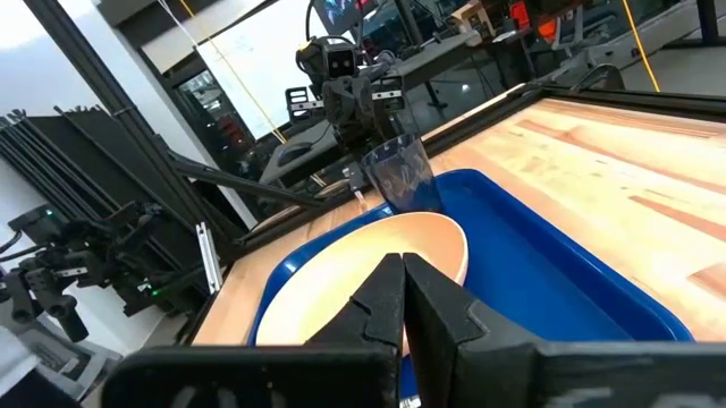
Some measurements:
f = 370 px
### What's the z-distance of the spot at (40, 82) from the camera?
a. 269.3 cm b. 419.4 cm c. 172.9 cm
a

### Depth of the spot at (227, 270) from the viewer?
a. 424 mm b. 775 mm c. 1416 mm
b

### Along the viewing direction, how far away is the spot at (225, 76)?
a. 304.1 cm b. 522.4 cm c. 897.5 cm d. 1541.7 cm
a

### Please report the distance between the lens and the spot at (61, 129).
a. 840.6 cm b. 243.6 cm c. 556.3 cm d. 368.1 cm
b

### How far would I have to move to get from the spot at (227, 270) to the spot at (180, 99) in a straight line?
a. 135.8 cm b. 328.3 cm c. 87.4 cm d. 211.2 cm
b

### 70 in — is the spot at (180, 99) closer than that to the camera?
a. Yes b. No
b

